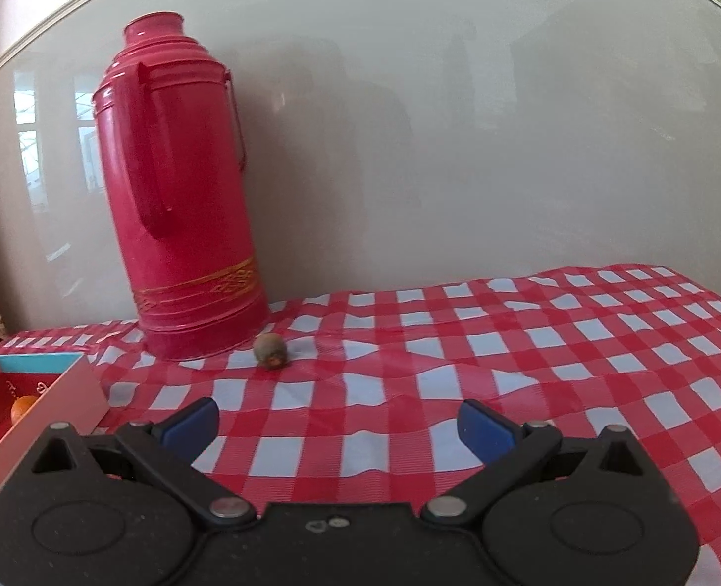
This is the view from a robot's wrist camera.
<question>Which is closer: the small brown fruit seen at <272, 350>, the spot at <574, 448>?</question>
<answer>spot at <574, 448></answer>
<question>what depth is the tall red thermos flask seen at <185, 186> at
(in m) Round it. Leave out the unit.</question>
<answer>0.29</answer>
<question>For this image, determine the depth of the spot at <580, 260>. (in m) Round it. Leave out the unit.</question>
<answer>0.45</answer>
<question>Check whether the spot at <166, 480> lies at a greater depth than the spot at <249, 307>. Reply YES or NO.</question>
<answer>NO.</answer>
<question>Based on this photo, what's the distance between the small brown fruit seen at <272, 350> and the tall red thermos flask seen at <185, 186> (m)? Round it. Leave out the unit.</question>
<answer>0.16</answer>
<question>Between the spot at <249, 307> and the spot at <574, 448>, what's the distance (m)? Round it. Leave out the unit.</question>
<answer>0.34</answer>
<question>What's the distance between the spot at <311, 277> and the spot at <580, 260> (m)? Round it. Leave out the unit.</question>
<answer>0.37</answer>
